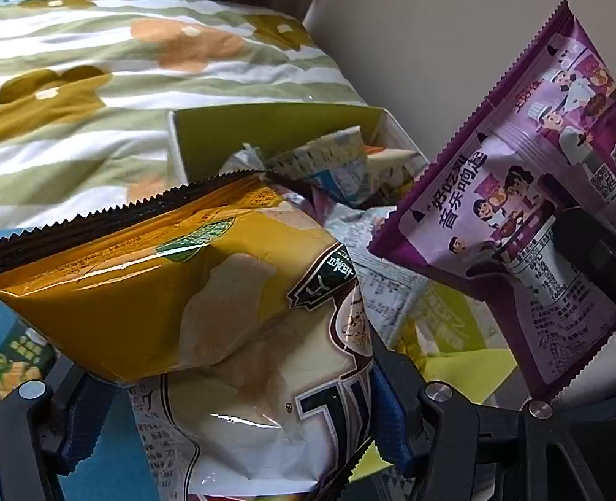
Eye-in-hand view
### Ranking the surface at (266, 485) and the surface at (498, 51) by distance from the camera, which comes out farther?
surface at (498, 51)

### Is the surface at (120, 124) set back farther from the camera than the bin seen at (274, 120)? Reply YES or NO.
YES.

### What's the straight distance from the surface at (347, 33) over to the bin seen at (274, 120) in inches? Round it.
40

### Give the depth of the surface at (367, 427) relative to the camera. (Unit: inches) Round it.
3

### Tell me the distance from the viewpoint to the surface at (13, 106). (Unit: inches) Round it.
21

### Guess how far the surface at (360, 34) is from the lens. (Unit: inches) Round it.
43

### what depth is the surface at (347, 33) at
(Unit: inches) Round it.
45

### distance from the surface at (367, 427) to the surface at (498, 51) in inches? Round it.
37

